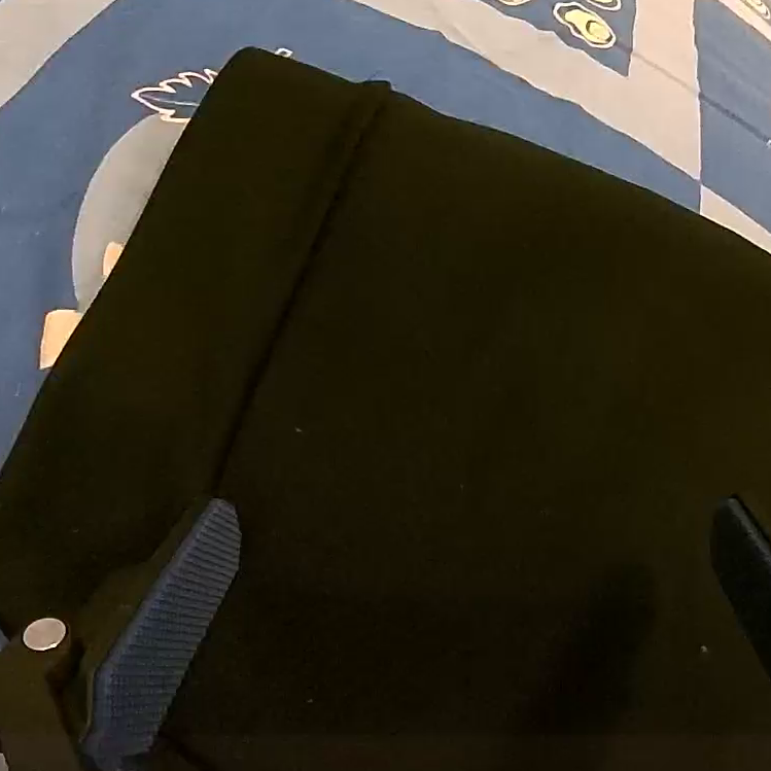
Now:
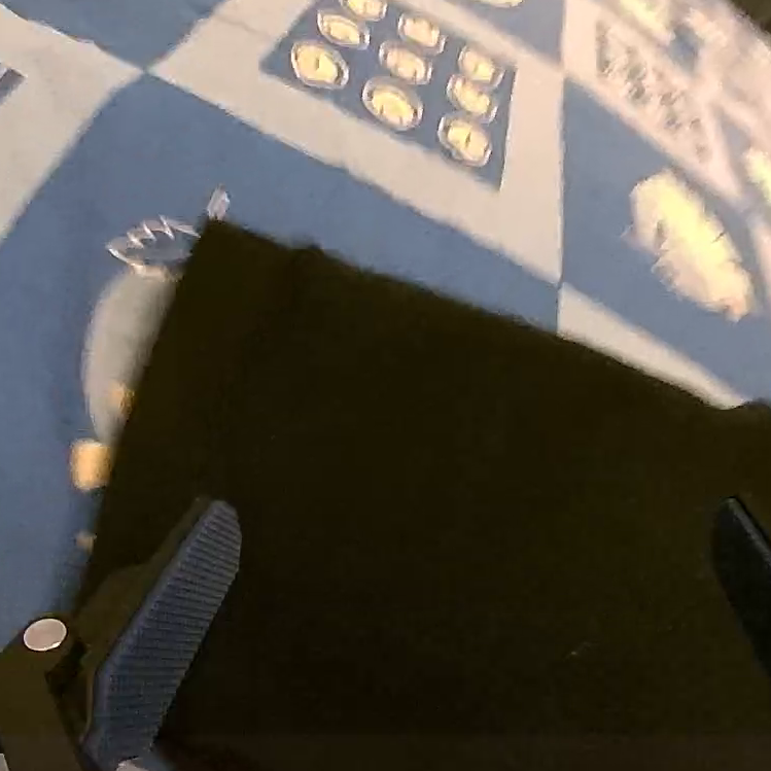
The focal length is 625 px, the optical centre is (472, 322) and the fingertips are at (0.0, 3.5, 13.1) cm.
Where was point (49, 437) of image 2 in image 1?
[23, 304]
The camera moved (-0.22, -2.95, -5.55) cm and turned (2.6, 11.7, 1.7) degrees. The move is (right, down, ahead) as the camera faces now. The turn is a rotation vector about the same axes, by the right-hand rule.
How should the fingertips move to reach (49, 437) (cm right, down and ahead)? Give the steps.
In image 1: (23, 304)
Lens distortion: significant, but it mostly cancels in the depth
Without the rotation = (23, 304) rotated by (-2.6, -11.7, -1.7) degrees = (-208, 350)
Shift in x = -208 - 49 = -257 px
Pixels from centre = -208 - 472 = -680 px
Depth = (focal length × move right - pixels from centre × move ahead) / shift = (625 × (-0.22) - (-680) × (-5.55)) / (-257) = (-137.5 - 3774) / (-257) = -3911.5 / (-257) = 15.2 cm
Right of the camera ≈ -12.5 cm
Down from the camera ≈ 3.4 cm
Offset = (right, down, depth) - fingertips = (-12.5, 3.4, 15.2) - (0.0, 3.5, 13.1) = (-12.5, -0.1, 2.1) cm
Is that point where the fingertips would close? no
